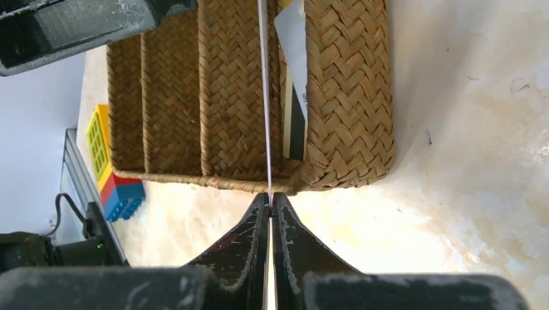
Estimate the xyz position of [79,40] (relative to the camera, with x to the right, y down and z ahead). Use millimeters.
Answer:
(-90, -53, 165)

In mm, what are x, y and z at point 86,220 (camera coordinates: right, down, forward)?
(-298, 105, 575)

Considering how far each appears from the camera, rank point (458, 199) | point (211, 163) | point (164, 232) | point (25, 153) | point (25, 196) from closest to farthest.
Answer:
point (458, 199) → point (211, 163) → point (164, 232) → point (25, 153) → point (25, 196)

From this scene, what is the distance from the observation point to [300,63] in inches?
8.81

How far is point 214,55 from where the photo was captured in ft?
0.683

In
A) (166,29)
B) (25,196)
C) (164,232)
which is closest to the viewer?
(166,29)

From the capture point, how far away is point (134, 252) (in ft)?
1.562

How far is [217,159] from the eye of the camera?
0.211m

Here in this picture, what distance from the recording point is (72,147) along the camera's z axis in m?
0.698

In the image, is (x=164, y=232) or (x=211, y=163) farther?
(x=164, y=232)

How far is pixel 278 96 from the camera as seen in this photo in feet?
0.788

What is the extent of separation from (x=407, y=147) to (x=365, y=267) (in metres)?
0.072

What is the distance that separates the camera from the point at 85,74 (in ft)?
2.005

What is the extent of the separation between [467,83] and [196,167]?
207 mm

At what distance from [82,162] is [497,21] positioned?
2.198 feet

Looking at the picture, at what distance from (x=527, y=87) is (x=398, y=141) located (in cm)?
6.0

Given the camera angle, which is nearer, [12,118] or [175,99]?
[175,99]

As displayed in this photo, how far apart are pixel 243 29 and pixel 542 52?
0.512 ft

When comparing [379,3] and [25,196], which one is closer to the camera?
[379,3]

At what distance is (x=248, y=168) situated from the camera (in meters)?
0.226

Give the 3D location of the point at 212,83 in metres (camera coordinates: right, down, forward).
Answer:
(-0.036, -0.042, 0.208)

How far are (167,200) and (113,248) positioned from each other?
19.6cm

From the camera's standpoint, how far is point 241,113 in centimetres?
22.2
